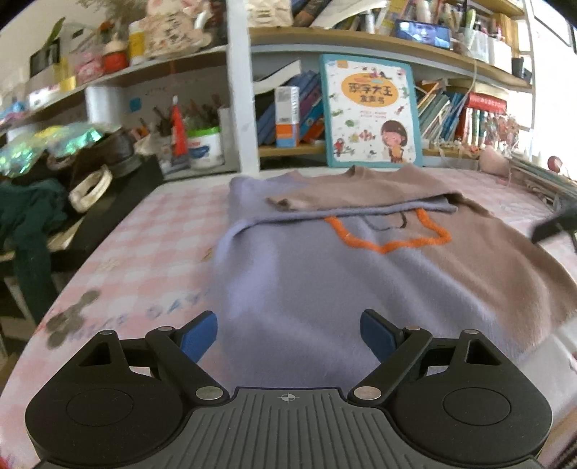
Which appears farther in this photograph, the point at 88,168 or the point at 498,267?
the point at 88,168

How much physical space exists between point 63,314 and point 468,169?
0.896 m

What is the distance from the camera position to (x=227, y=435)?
1.77 inches

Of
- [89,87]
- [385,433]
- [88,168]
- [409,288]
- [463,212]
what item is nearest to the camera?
[385,433]

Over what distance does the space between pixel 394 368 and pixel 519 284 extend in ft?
0.729

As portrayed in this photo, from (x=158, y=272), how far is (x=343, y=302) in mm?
180

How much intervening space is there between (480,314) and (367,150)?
0.487 metres

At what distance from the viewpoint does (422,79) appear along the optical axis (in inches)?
25.38

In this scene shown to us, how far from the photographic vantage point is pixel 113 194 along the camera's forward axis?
38.6 cm

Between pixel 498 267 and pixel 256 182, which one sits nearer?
pixel 498 267

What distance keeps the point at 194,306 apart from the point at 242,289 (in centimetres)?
4.3

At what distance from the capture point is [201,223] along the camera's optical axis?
34.2 cm

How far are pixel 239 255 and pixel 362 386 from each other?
0.203 meters

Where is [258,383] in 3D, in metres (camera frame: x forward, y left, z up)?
(0.142, 0.018, -0.077)

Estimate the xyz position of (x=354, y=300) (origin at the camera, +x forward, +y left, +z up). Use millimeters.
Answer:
(193, -48, -38)

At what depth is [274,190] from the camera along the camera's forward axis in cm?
39.7

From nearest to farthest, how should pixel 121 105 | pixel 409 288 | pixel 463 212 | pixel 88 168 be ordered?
pixel 409 288, pixel 463 212, pixel 88 168, pixel 121 105

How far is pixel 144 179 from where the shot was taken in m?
0.475

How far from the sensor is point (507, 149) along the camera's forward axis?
62.5 centimetres

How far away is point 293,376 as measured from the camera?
14.4 cm

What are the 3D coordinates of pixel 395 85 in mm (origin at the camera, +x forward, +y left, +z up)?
(531, -257, 398)

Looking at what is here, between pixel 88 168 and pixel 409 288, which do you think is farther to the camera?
pixel 88 168

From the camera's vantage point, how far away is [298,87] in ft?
1.852
